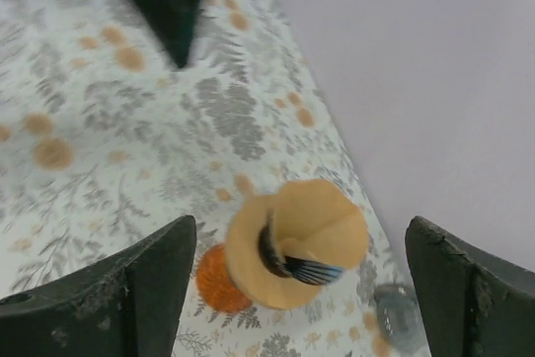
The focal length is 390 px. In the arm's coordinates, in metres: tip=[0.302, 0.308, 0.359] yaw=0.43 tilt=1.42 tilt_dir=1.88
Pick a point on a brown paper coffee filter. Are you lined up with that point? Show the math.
Brown paper coffee filter: at (319, 225)
Spot straight below the gripper: (92, 328)
Offset right in the picture ≈ 0.154 m
Offset up in the picture ≈ 0.090 m
Picture right, in the arm's axes = (cos(yaw), sin(yaw)) = (cos(0.43), sin(0.43)) = (0.909, 0.417)
Picture up, in the arm's axes = (-sin(yaw), cos(yaw)) = (-0.417, 0.909)
Move = offset right × picture right + offset up × picture up = 0.154 × (0.909, 0.417) + 0.090 × (-0.417, 0.909) = (0.102, 0.146) m
New position = tip + move = (0.302, 0.308) + (0.102, 0.146) = (0.404, 0.454) m
Distance to move = √(0.102² + 0.146²) = 0.178 m
Lined up (within 0.02 m)? 0.178 ≥ 0.02, so no
